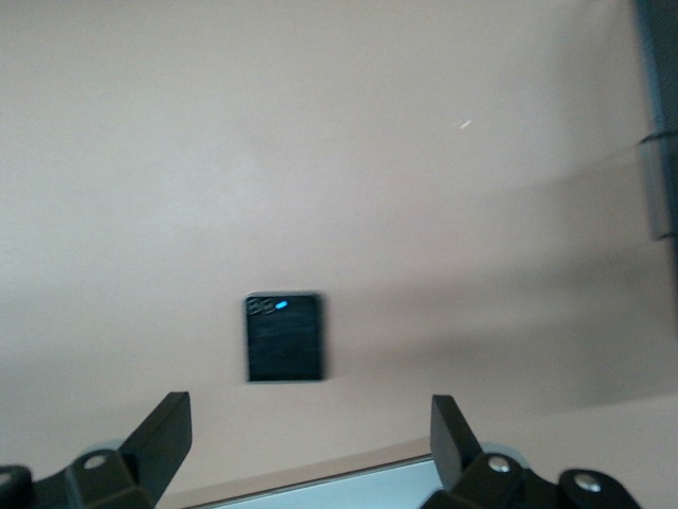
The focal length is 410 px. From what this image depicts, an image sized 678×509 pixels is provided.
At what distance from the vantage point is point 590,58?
0.359m

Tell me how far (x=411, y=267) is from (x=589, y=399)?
0.209m

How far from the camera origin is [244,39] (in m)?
0.369

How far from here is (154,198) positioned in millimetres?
383

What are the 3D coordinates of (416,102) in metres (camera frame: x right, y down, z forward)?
(0.068, -0.138, 0.367)

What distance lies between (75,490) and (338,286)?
0.295 metres

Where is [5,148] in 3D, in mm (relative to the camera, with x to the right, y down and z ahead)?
(-318, -102, 385)

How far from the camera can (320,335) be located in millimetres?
382

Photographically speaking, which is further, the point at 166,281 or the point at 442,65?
the point at 166,281

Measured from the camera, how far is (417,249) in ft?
1.236

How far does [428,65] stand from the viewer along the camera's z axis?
14.36 inches

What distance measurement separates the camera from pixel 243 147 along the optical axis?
1.234ft

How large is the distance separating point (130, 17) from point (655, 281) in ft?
1.762

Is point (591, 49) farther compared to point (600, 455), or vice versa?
point (600, 455)

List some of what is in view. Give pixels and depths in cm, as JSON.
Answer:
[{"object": "small square black flip phone", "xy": [285, 338], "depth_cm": 38.4}]

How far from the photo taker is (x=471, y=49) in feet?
1.189

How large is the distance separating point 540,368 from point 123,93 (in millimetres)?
465
